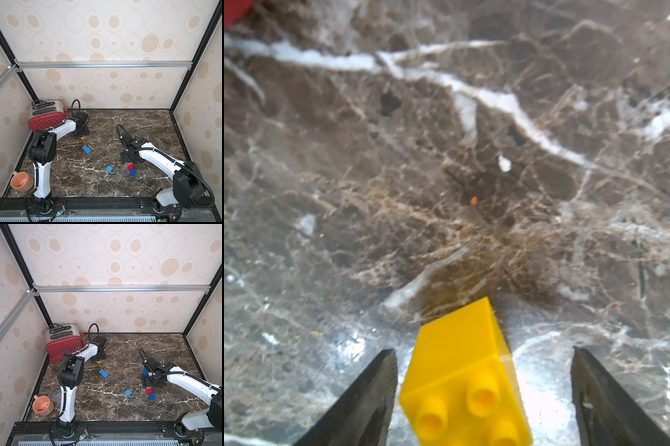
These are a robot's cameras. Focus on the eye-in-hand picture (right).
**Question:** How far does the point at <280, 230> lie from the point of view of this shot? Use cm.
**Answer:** 11

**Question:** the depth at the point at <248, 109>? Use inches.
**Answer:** 4

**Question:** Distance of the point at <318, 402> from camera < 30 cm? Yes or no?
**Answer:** yes

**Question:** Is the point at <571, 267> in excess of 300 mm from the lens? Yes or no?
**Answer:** no

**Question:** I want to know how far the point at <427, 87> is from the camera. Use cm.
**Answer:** 10

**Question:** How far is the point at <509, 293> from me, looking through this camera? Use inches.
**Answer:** 4

